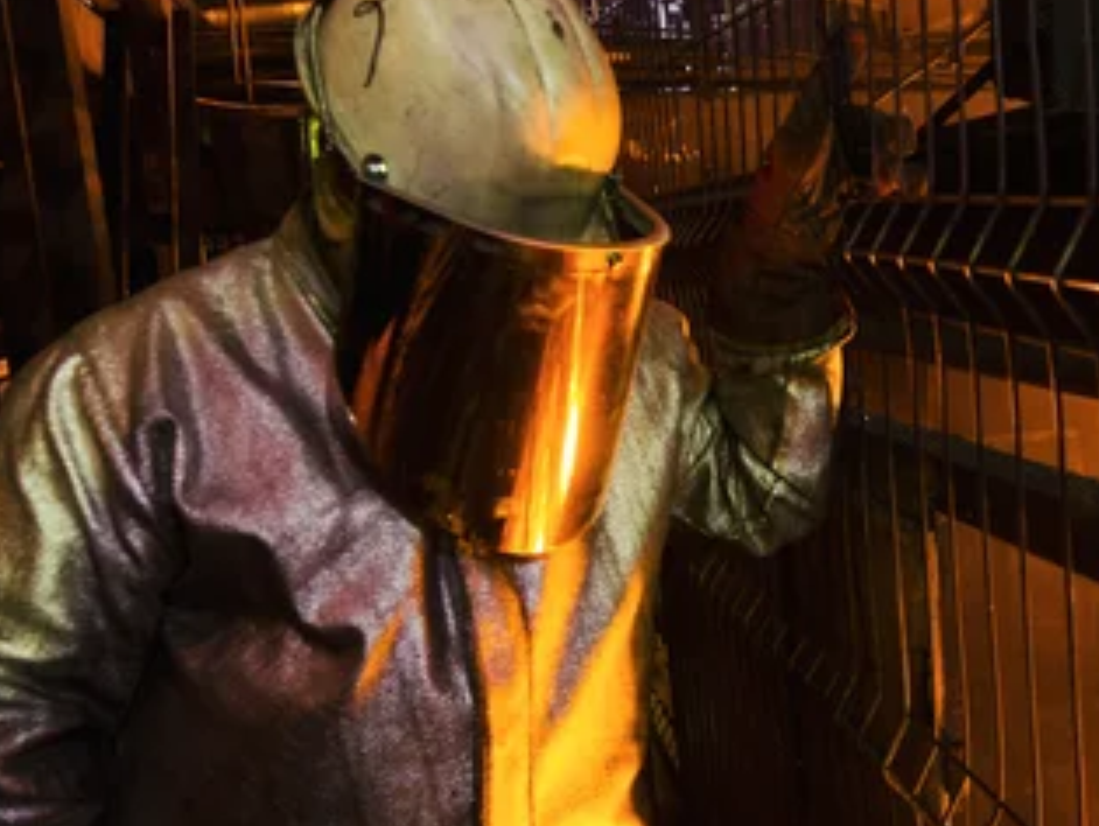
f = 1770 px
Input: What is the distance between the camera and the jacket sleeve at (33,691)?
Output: 137 cm.
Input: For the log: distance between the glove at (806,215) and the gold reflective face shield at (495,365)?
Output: 29 cm.
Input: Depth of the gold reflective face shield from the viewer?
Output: 123 cm.
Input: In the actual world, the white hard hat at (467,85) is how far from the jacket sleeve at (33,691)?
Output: 58 cm.
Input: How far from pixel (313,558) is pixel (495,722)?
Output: 19 cm.
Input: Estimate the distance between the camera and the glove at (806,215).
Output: 137 cm.
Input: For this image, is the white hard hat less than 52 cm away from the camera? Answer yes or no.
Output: No.
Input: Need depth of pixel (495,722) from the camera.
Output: 141 cm.
